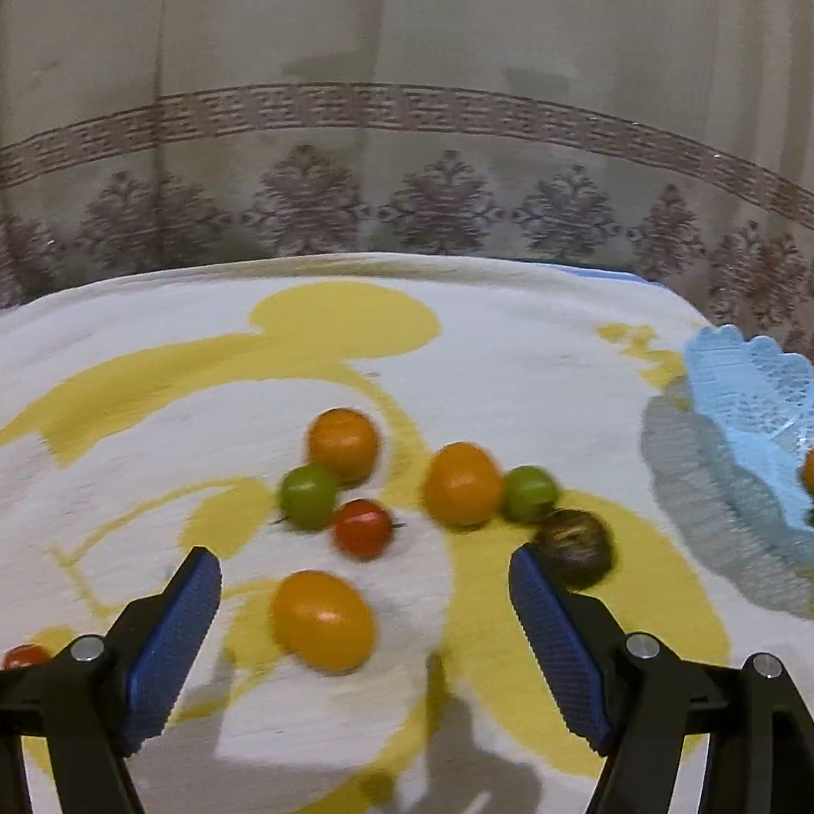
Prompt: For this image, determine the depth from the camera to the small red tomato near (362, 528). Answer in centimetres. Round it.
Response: roughly 20 centimetres

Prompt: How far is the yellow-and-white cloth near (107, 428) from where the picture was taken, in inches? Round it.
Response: roughly 10 inches

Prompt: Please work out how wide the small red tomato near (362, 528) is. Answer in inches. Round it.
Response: roughly 1 inch

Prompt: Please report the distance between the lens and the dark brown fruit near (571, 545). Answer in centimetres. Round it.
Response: roughly 19 centimetres

